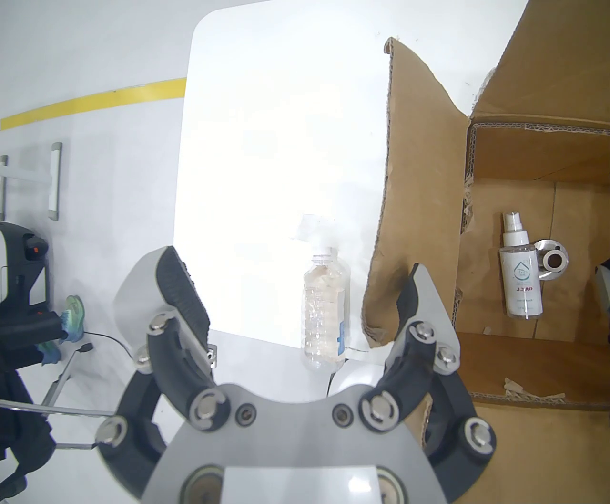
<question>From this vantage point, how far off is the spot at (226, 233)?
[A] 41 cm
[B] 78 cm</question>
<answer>A</answer>
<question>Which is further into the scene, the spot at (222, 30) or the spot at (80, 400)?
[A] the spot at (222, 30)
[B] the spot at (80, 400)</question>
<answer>B</answer>
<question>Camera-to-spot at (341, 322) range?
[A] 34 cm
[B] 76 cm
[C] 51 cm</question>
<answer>A</answer>
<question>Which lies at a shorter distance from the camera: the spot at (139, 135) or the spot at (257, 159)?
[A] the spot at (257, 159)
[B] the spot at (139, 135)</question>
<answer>A</answer>
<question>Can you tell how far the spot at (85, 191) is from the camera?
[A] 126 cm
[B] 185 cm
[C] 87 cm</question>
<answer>A</answer>
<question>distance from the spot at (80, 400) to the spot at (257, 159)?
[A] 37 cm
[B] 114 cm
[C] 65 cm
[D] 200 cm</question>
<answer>D</answer>
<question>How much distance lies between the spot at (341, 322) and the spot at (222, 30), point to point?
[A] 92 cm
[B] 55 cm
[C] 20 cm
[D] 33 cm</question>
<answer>B</answer>
